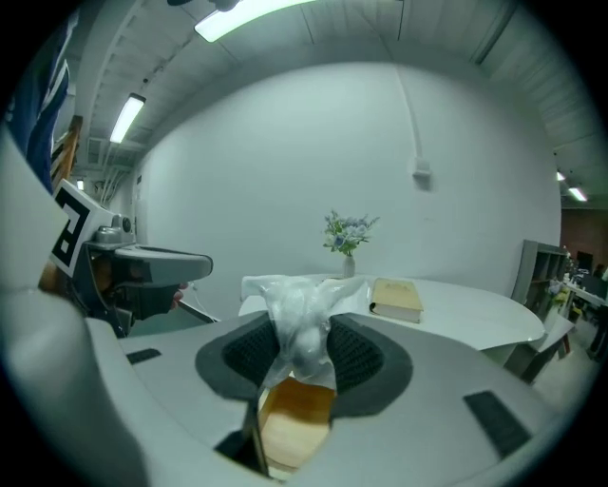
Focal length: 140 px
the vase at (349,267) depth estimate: 611 mm
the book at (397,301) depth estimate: 381 mm
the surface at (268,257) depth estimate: 885 mm
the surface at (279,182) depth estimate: 801 mm
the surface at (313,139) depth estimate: 712 mm
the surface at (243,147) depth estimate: 843 mm
